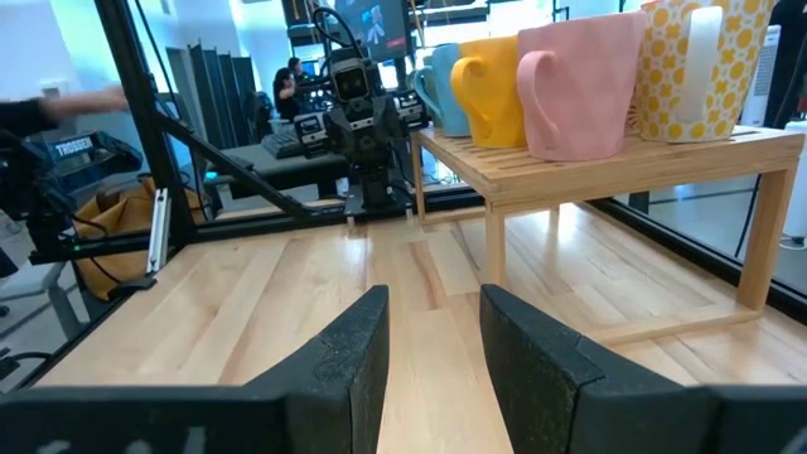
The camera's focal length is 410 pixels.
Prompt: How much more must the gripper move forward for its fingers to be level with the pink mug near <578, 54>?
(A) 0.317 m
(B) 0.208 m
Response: B

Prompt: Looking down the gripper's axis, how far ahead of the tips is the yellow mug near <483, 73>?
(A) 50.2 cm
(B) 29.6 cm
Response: B

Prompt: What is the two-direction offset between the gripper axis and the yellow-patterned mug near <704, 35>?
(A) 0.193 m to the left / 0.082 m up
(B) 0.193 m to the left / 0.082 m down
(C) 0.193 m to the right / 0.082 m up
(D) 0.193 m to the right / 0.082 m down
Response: C

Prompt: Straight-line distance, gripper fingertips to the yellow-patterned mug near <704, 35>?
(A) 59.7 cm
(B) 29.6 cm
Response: B

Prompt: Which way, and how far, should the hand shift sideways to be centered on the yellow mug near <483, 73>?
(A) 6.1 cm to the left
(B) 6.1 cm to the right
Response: B

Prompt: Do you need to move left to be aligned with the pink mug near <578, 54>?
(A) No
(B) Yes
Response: A

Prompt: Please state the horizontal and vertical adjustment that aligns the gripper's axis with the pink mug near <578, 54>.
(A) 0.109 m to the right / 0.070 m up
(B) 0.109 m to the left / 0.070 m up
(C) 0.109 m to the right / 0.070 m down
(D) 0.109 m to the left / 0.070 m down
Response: A

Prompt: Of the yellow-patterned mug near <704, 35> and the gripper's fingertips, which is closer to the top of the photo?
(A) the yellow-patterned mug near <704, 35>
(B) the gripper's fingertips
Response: A

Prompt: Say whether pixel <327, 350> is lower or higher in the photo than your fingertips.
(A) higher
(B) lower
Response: B

